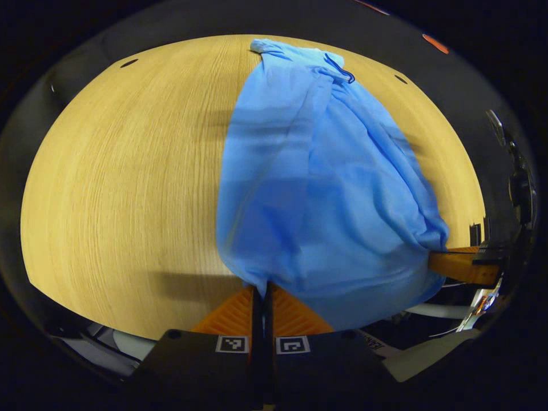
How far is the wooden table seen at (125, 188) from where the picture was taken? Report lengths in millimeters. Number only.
146
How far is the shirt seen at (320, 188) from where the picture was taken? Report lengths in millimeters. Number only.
165
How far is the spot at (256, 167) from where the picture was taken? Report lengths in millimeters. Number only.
165
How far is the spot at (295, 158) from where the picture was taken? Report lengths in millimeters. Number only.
167
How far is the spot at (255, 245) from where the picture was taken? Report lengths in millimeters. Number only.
142
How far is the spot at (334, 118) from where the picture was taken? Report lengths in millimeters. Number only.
194
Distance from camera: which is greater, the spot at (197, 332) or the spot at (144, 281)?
spot at (144, 281)
